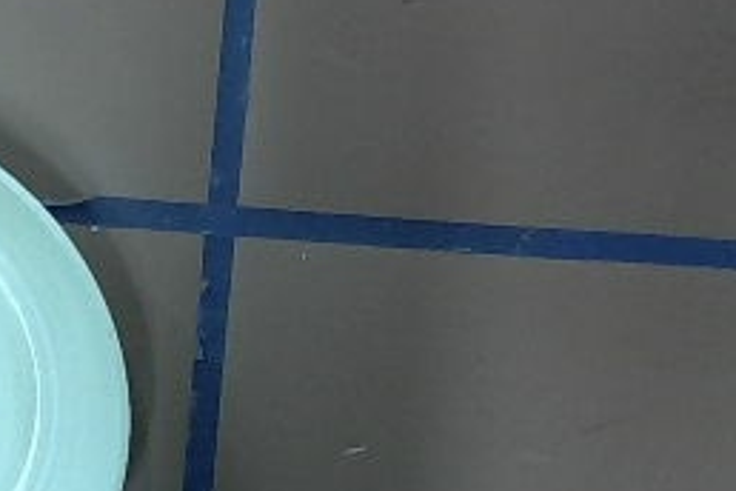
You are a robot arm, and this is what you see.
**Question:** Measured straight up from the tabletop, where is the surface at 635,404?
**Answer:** It's 0 mm up.

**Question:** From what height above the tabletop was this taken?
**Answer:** The camera is at 426 mm.

